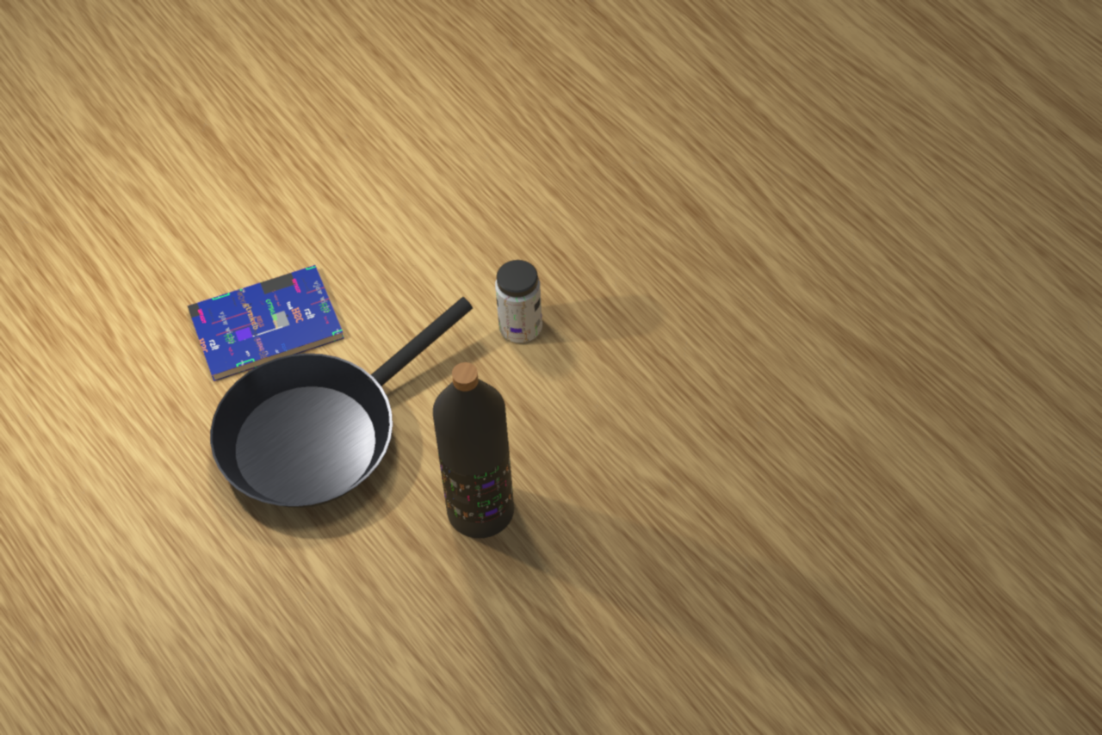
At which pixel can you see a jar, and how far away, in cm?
(518, 301), 249.0 cm

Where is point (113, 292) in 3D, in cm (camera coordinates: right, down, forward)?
(-62.1, -10.7, 264.5)

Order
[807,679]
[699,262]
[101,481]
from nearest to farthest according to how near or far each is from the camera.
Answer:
[807,679] < [101,481] < [699,262]

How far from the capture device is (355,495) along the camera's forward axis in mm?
2441

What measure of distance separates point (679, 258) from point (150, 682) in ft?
3.076

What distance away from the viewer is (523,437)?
2.485 metres

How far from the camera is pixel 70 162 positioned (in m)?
2.788

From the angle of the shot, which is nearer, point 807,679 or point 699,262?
point 807,679

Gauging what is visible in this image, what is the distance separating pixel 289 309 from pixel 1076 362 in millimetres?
1083

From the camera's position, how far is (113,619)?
2.347 metres

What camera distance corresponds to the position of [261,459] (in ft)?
8.111

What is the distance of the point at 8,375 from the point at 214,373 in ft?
0.954

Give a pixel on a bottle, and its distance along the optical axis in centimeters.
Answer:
(473, 454), 223.3 centimeters

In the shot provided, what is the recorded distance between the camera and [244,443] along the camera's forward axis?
2.487m

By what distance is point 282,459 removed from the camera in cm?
247.1

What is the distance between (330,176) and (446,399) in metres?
0.675

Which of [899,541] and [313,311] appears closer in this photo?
[899,541]

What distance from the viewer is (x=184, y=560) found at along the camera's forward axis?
2392 millimetres

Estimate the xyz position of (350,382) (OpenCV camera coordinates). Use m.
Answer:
(-0.270, 0.020, 2.516)
